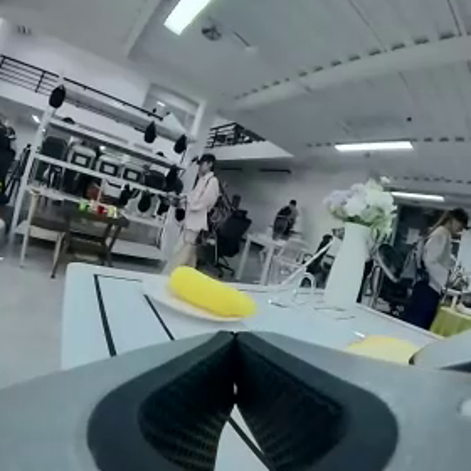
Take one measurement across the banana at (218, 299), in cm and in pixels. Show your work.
Real size ~ 15.0 cm
Opposite edges: (171, 278), (252, 315)
Size in the image = sqrt((252 - 171)**2 + (315 - 278)**2) = 89 px
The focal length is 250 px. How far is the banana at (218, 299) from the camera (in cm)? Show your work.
Distance from the camera = focal length * real size / size in the image = 250 * 15.0 / 89 = 42.1 cm
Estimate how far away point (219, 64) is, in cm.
321.5
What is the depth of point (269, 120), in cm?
451.1
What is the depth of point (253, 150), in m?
5.062
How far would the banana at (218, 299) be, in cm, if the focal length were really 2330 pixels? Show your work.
Distance from the camera = focal length * real size / size in the image = 2330 * 15.0 / 89 = 392.7 cm
